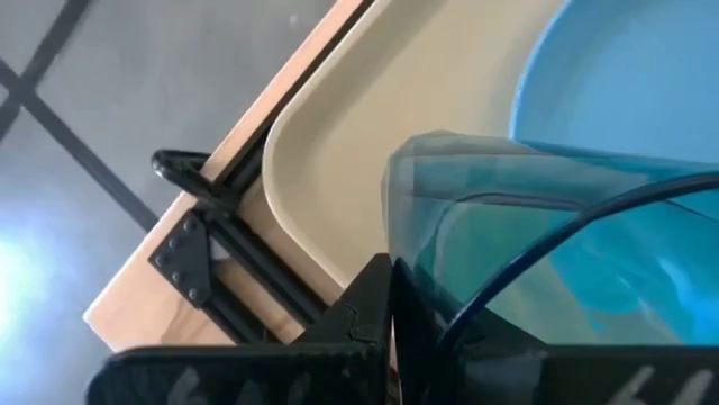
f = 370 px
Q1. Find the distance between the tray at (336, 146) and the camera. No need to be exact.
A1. 12 in.

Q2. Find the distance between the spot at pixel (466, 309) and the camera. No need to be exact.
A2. 3 in.

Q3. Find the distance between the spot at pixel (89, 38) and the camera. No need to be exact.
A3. 57 in.

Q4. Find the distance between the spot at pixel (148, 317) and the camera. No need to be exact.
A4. 14 in.

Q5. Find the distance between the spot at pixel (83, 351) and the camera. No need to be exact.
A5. 61 in.

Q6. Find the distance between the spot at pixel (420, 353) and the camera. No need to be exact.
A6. 3 in.

